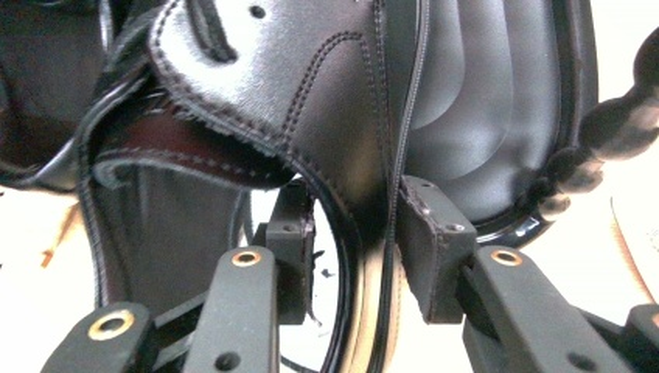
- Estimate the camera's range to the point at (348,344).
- about 3.1 in
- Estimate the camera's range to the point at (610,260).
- about 8.7 in
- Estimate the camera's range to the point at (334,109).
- about 3.0 in
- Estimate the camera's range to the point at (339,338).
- about 3.1 in
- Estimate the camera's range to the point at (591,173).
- about 4.1 in
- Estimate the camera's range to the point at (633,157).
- about 3.4 in
